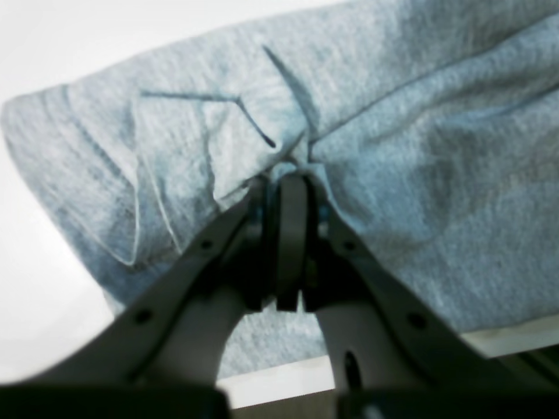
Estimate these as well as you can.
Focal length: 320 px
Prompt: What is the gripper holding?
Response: It is pinching a piece of grey-blue fabric.

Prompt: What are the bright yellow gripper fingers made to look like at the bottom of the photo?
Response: They're black, not yellow.

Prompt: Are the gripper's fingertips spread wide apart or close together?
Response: Close together

Prompt: Along the viewing direction, how far away is point x=436, y=120?
Response: Approximately 142 mm.

Prompt: The T-shirt at x=462, y=174 — depth?
Response: Close to 145 mm.

Prompt: Which of point x=182, y=272 or point x=249, y=142 is the shorter distance from the camera?
Response: Point x=182, y=272 is in front.

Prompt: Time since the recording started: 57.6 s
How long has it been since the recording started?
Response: It has been 57.6 seconds since the recording started.

